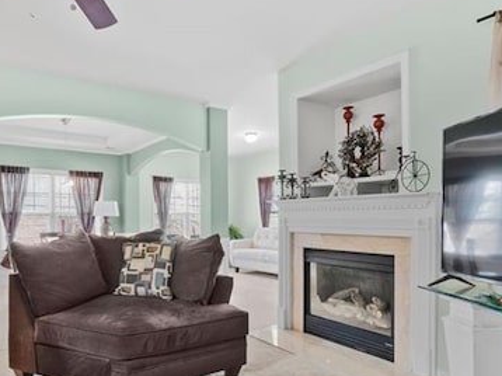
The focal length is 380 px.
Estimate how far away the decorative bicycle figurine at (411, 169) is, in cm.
272.5
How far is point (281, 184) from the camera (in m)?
3.701
